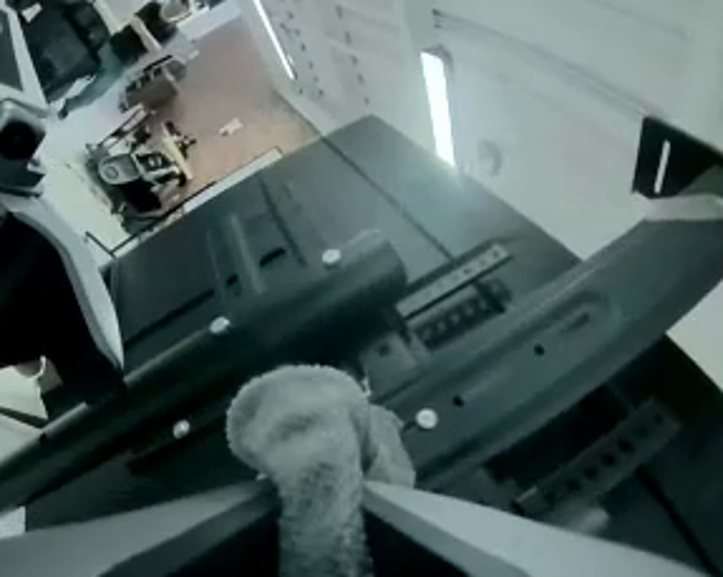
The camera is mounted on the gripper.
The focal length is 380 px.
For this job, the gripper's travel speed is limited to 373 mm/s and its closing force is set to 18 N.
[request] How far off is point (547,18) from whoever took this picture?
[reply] About 1439 millimeters.
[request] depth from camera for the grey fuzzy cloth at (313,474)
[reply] About 92 millimeters.
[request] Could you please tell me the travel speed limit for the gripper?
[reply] The gripper's travel speed is limited to 373 mm/s.
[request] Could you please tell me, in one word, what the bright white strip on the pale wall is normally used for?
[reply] Lighting
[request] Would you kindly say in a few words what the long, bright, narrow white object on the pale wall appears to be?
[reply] A strip light
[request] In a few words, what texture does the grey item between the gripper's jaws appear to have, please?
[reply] Soft and fuzzy
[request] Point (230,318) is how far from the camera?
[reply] About 255 millimeters.
